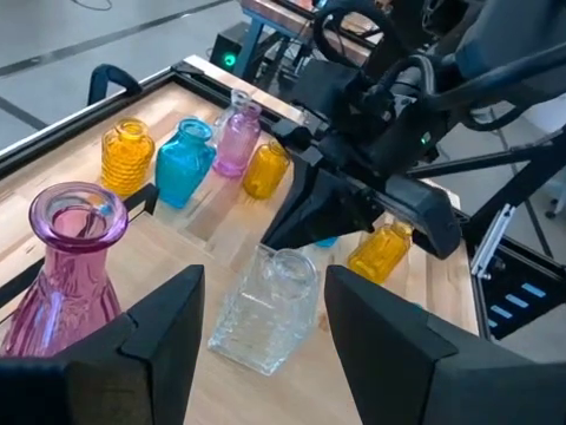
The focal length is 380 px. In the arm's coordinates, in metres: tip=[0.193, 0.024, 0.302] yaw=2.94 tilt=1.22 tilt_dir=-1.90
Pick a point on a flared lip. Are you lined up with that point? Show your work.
Flared lip: at (71, 242)
Going straight down, the gripper lands: below the picture
Gap right in the picture ~ -0.060 m
Gap up in the picture ~ 0.021 m
Picture right, in the arm's axes = (cos(yaw), sin(yaw)) = (cos(2.94), sin(2.94)) = (-0.980, 0.200)
Picture up, in the arm's axes = (-sin(yaw), cos(yaw)) = (-0.200, -0.980)
Move = gap right * picture right + gap up * picture up = -0.060 * (-0.980, 0.200) + 0.021 * (-0.200, -0.980) = (0.055, -0.033) m
Target = tip + move = (0.193, 0.024) + (0.055, -0.033) = (0.248, -0.009) m
Distance to move = sqrt(0.055**2 + (-0.033)**2) = 0.064 m
Lined up (within 0.02 m)? 0.064 >= 0.02, so no
